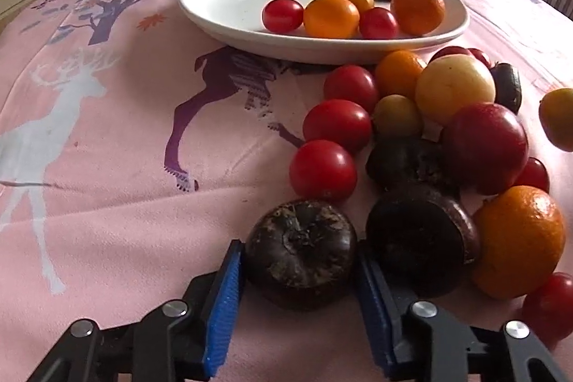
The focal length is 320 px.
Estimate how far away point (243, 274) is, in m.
0.114
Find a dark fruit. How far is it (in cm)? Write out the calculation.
Pixel: (300, 251)
Opposite edges: (292, 308), (306, 199)
Size in the image = √((306 − 292)² + (308 − 199)²) = 110 px
True size ≈ 4.0 cm
Depth = focal length × true size / size in the image = 320 × 4.0 / 110 = 11.6 cm
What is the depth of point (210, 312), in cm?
7.7
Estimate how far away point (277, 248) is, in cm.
10.9
